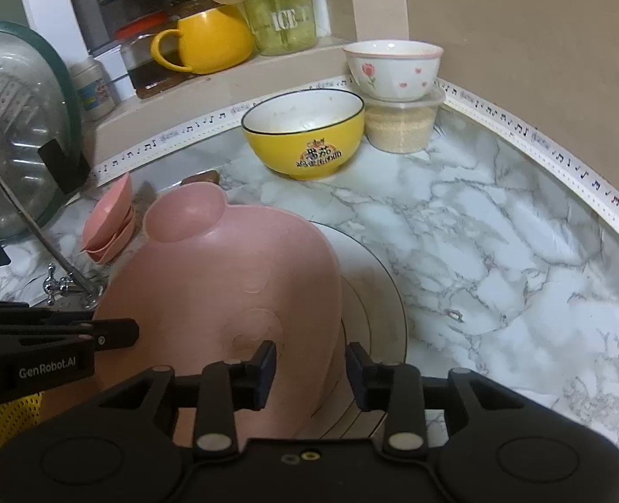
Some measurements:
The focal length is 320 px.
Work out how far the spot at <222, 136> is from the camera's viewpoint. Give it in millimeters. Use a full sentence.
The range from the camera to the spot at <222, 136> is 385 mm.

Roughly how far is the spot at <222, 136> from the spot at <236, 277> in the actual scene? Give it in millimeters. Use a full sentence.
The segment joining the spot at <222, 136> and the spot at <236, 277> has a length of 244 mm.

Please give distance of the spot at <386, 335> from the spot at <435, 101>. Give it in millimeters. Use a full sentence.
Measured in 3D, the distance from the spot at <386, 335> to the spot at <435, 101> is 271 mm.

